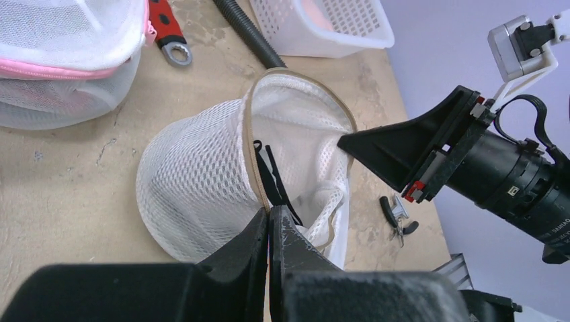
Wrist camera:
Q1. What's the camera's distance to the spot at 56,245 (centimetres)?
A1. 22.0

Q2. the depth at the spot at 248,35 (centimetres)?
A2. 40.6

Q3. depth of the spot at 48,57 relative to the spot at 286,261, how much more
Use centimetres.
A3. 8.0

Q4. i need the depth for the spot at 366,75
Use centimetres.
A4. 63.9

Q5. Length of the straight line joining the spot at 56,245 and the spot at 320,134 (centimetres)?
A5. 23.8

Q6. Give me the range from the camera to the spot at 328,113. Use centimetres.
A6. 27.2

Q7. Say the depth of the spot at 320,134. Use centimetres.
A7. 28.3

